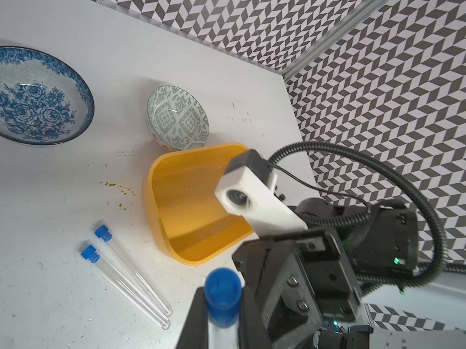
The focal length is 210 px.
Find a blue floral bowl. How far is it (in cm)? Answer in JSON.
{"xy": [23, 94], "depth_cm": 27.9}
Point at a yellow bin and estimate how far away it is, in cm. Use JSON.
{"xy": [196, 230], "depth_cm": 39.9}
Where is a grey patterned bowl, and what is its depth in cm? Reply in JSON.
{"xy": [179, 126], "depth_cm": 42.3}
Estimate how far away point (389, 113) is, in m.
0.62
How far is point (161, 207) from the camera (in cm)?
37.0
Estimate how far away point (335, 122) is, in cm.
71.8
